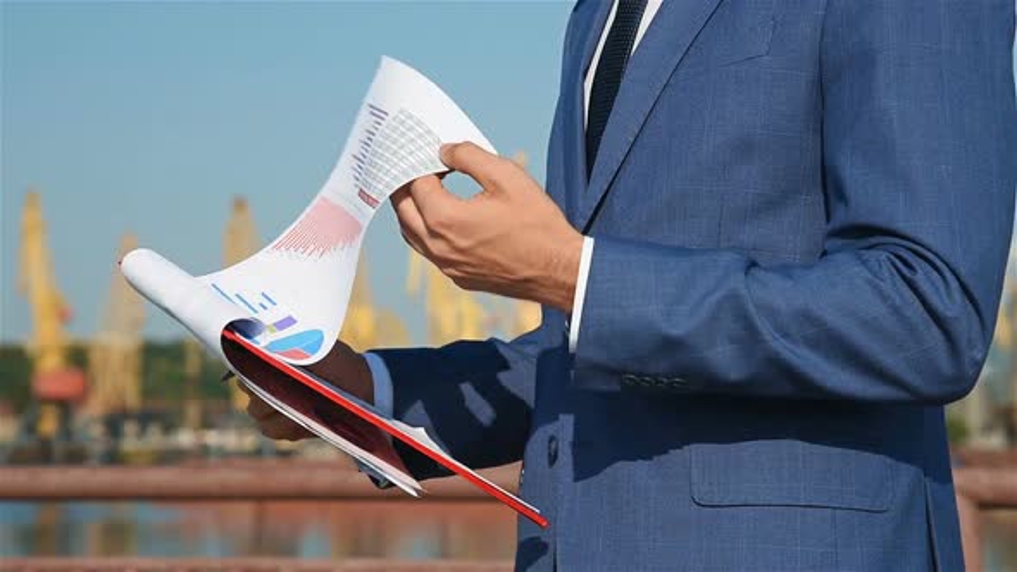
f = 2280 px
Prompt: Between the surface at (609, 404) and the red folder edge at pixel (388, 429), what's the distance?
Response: 0.18 metres

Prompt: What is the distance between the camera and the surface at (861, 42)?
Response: 1.64 metres

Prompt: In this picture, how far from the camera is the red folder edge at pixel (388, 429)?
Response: 1.65 metres

